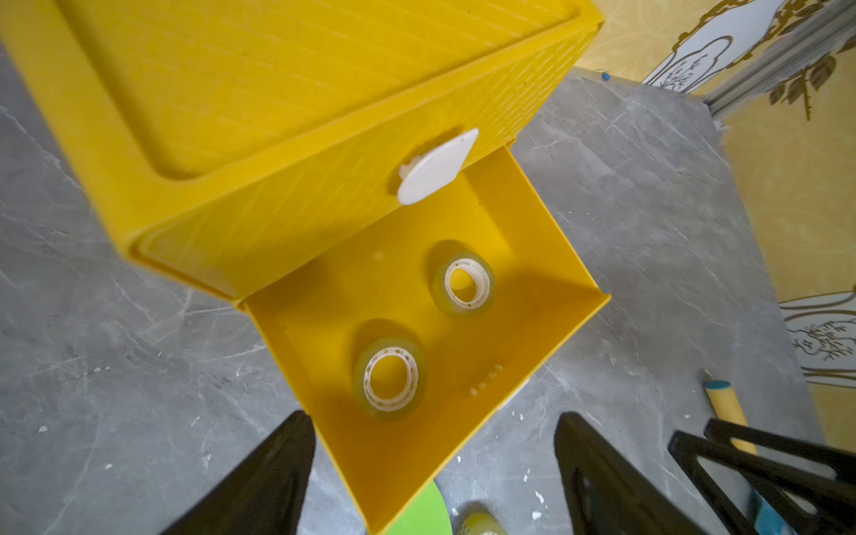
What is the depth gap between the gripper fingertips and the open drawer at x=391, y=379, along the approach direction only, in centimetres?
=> 8.3 centimetres.
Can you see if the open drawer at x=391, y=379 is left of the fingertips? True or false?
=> True.
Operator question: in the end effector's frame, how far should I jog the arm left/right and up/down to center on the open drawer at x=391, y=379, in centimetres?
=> 2.6 centimetres left and 7.0 centimetres down.
